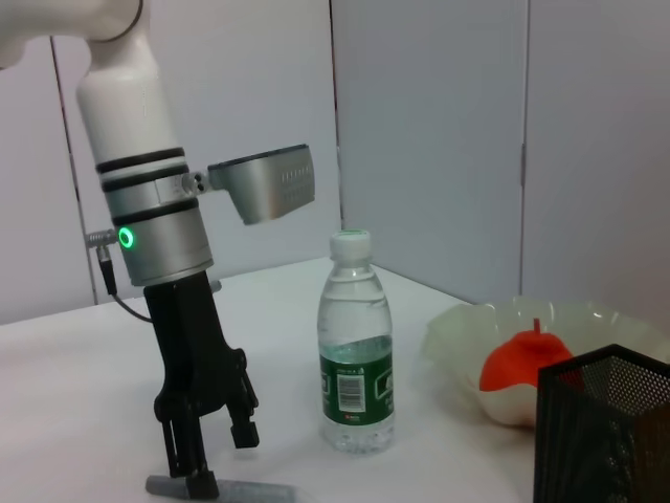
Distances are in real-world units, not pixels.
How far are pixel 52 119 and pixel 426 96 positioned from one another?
490 mm

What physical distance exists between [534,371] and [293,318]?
0.36 metres

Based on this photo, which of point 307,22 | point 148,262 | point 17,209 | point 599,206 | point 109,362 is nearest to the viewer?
point 148,262

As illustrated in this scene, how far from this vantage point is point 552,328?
648mm

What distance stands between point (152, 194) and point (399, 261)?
1.904 ft

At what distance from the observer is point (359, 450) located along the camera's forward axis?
19.87 inches

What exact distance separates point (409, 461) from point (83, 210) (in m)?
0.61

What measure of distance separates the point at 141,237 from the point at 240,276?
0.58 metres

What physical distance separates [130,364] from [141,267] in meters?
0.32

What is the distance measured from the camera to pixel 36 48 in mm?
811

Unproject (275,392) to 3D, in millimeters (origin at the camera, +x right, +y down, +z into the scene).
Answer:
(-65, 136, 620)

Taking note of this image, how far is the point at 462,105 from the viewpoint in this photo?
2.518 ft

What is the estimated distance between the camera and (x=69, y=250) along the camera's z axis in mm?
885

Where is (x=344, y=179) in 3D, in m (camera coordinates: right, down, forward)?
(0.005, -0.121, 1.044)

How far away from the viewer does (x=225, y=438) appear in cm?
54.5

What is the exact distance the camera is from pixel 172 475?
0.45 metres

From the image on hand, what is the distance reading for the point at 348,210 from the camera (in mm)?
1056

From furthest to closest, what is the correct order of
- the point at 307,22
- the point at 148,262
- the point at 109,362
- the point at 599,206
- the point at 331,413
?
the point at 307,22 → the point at 109,362 → the point at 599,206 → the point at 331,413 → the point at 148,262

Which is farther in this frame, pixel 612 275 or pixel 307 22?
pixel 307 22

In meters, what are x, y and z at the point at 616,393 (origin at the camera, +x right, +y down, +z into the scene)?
(0.185, 0.095, 0.433)

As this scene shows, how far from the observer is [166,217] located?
1.363 feet

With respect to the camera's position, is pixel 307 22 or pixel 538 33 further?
pixel 307 22
